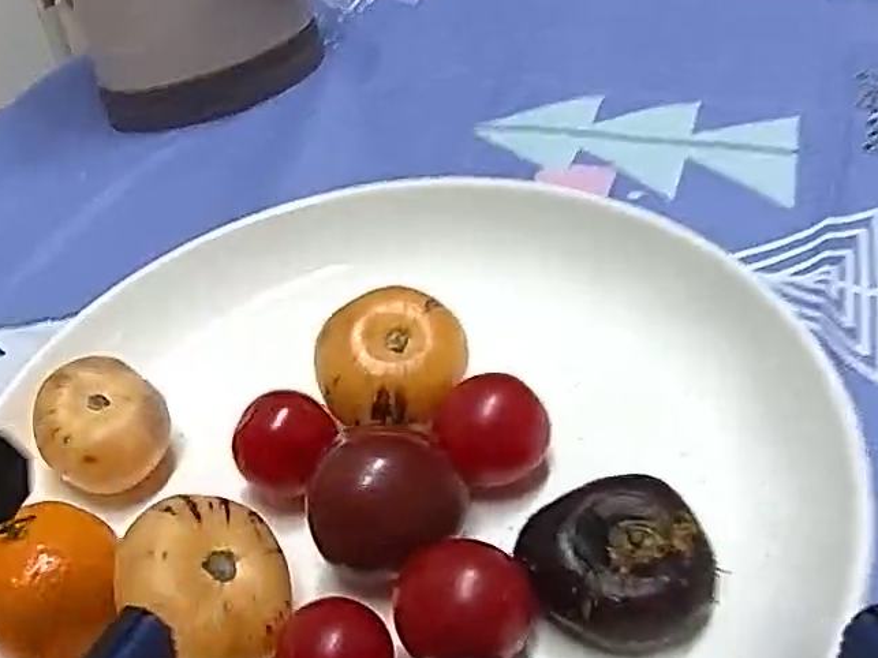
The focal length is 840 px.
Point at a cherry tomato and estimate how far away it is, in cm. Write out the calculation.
Location: (464, 601)
Opposite edges: (391, 603), (535, 596)
Apparent size = √((535 - 391)² + (603 - 596)²) = 144 px
Real size ≈ 3.1 cm
Depth = focal length × real size / apparent size = 840 × 3.1 / 144 = 18.1 cm
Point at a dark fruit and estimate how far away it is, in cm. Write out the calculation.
Location: (617, 563)
Opposite edges: (584, 486), (660, 650)
Apparent size = √((660 - 584)² + (650 - 486)²) = 181 px
Real size ≈ 4.3 cm
Depth = focal length × real size / apparent size = 840 × 4.3 / 181 = 20.0 cm
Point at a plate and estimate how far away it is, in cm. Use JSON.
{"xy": [738, 307], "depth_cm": 24.0}
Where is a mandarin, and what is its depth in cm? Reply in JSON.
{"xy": [44, 587], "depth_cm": 17.7}
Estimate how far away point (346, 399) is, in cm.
22.7
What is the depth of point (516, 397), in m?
0.218
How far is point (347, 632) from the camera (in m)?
0.174
